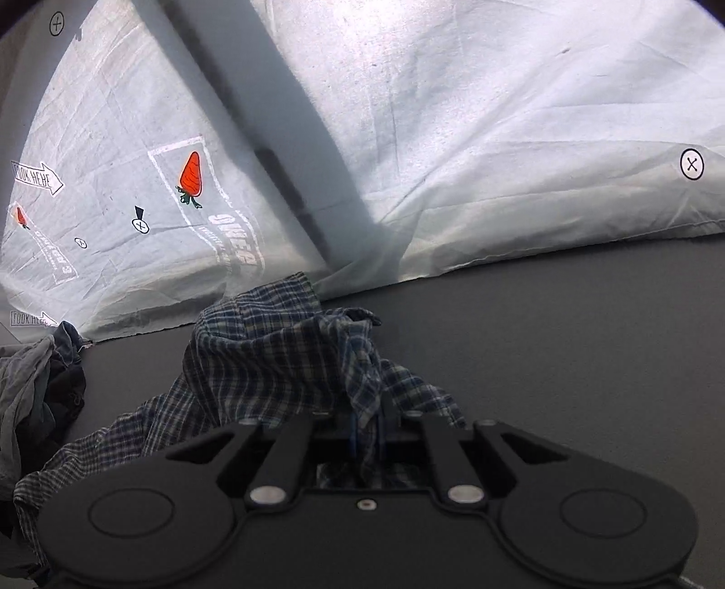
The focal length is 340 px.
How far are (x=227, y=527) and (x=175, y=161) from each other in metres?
0.310

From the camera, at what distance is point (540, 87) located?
15.6cm

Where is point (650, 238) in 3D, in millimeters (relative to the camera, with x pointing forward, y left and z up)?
(194, -223, 60)

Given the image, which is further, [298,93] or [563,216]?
[563,216]

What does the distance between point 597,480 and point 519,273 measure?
205 millimetres

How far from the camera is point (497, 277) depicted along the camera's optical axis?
9.53 inches

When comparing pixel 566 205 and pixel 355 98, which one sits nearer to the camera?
pixel 355 98

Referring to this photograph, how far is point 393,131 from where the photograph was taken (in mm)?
199

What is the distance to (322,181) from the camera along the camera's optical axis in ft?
0.779

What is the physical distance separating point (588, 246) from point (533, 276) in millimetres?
57

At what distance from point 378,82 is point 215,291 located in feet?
1.010

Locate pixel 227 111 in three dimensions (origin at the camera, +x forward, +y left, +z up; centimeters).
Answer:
(19.7, 10.3, 14.8)

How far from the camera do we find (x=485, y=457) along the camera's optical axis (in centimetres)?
7.6

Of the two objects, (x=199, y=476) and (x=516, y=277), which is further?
(x=516, y=277)

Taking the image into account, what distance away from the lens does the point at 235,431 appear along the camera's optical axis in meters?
0.082

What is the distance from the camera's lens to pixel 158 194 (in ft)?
0.950

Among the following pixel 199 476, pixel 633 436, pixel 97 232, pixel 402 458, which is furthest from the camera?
pixel 97 232

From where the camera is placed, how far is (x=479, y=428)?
8.4cm

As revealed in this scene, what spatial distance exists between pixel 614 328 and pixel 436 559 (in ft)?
0.651

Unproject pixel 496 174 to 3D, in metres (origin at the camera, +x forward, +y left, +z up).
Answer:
(0.220, -0.093, 0.103)

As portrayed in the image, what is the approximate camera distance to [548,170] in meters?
0.208

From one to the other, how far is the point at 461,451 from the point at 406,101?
197 mm

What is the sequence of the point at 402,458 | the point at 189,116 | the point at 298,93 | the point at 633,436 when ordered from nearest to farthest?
the point at 402,458
the point at 633,436
the point at 298,93
the point at 189,116
